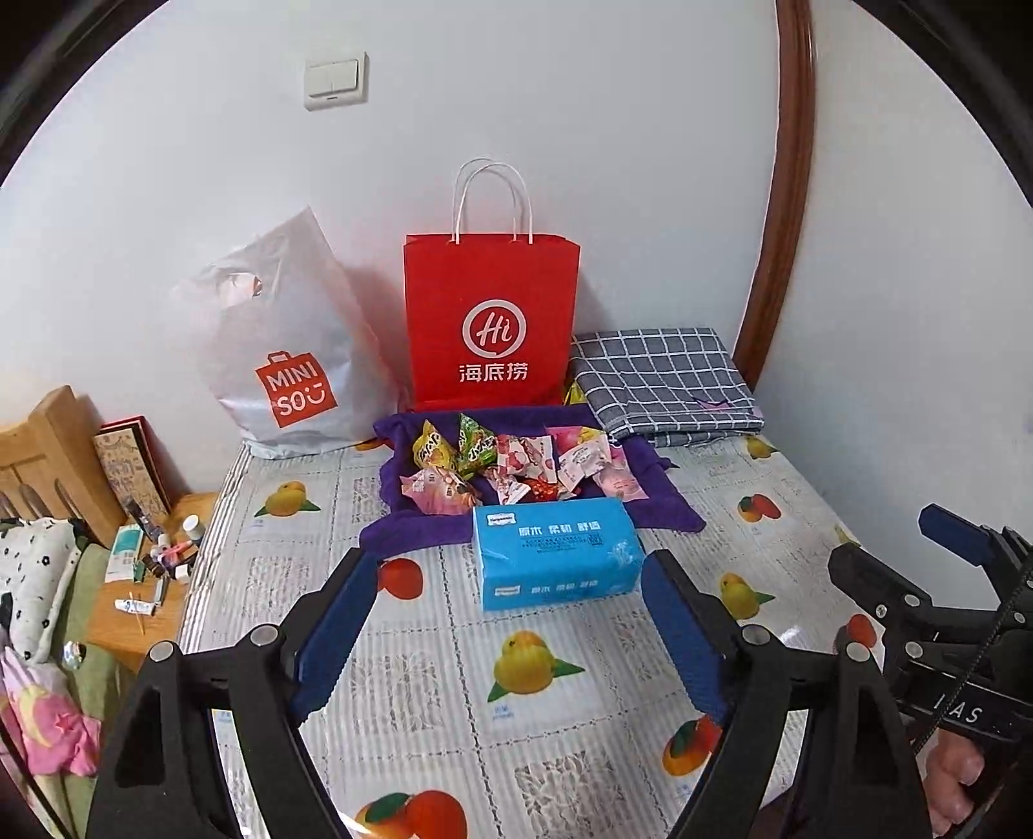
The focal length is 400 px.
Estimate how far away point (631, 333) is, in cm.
66.9
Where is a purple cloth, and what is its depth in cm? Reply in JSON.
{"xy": [401, 533], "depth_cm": 38.8}
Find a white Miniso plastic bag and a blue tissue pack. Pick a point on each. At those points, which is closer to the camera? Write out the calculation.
White Miniso plastic bag: at (285, 362), depth ≈ 42.1 cm
Blue tissue pack: at (556, 552), depth ≈ 34.2 cm
Comparison: 34.2 < 42.1
Closer: blue tissue pack
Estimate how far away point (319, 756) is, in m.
0.217
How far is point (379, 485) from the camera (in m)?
0.476
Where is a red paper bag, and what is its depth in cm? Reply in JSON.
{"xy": [491, 323], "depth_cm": 49.8}
